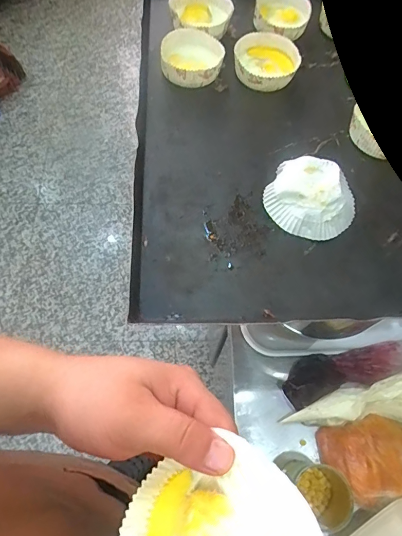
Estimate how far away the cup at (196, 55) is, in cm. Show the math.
Opposite edges: (160, 54), (225, 54)
True size ~ 9.6 cm
Size in pixels = 225 - 160 = 65 px
Focal length ~ 390 px
Depth = focal length * true size / size in pixels = 390 * 9.6 / 65 = 57.6 cm
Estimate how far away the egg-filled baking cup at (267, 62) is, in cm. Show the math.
Opposite edges: (234, 62), (301, 62)
True size ~ 10.1 cm
Size in pixels = 301 - 234 = 67 px
Depth = focal length * true size / size in pixels = 390 * 10.1 / 67 = 58.8 cm
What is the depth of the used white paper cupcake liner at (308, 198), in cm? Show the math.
Opposite edges: (262, 199), (354, 199)
True size ~ 11.3 cm
Size in pixels = 354 - 262 = 92 px
Depth = focal length * true size / size in pixels = 390 * 11.3 / 92 = 47.9 cm
